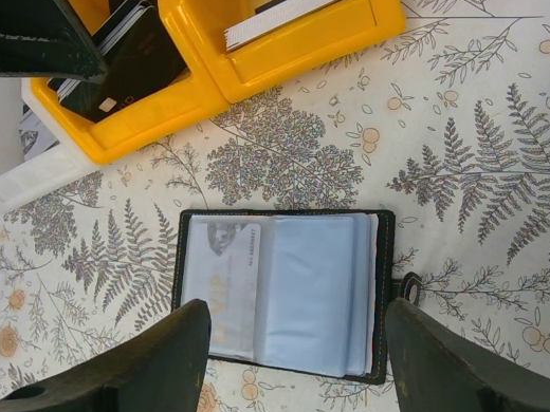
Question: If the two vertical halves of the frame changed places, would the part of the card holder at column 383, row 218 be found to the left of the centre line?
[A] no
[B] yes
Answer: [B]

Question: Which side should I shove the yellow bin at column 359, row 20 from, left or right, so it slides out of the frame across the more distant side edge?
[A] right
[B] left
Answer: [A]

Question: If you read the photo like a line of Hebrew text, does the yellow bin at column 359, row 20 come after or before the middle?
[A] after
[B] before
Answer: [B]

